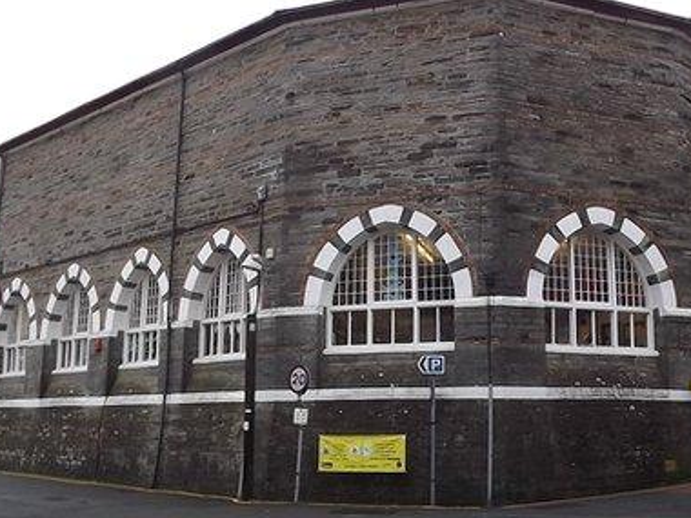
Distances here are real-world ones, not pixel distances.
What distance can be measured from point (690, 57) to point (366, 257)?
29.8 ft

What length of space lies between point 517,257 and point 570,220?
1474mm

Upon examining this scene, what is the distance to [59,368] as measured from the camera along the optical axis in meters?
26.6

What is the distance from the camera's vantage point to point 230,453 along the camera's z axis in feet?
63.8

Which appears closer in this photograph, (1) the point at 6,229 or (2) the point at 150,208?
(2) the point at 150,208

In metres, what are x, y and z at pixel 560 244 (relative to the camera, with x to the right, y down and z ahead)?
(4.31, -0.29, 17.98)

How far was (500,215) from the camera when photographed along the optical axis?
1759 centimetres

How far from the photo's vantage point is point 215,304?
2189cm

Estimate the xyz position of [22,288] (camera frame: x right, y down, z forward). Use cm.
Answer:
(-978, 88, 2880)

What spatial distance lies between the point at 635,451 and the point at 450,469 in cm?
386

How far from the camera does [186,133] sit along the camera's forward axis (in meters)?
23.1

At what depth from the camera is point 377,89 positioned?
63.0 ft

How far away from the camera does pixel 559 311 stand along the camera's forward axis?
59.4 feet

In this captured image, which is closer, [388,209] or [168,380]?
[388,209]

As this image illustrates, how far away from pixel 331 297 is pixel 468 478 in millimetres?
4684

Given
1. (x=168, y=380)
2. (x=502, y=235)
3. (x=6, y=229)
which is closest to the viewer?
(x=502, y=235)

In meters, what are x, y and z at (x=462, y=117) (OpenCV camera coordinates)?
(2.37, -2.87, 18.29)

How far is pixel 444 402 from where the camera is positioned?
17156mm

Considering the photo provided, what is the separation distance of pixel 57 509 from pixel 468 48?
1190 cm

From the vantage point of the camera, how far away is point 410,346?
17.9 metres

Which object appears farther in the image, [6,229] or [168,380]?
[6,229]

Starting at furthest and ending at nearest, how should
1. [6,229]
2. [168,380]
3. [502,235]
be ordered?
[6,229] → [168,380] → [502,235]

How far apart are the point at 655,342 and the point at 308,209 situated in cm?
777
